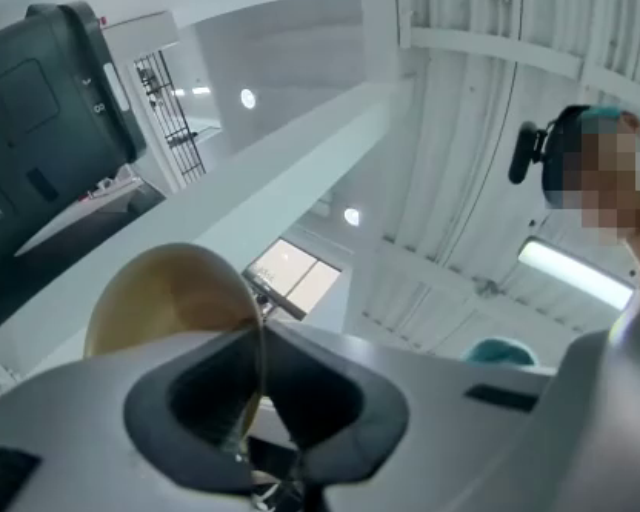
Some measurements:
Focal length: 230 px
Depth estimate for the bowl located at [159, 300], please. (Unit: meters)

0.120 m

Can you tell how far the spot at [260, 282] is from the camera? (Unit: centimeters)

593.1 cm

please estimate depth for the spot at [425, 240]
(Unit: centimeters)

215.1 cm

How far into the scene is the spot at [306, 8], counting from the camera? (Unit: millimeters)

2427 mm

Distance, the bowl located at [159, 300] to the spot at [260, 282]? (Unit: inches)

236.9 in

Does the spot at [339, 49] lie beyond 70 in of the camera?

yep

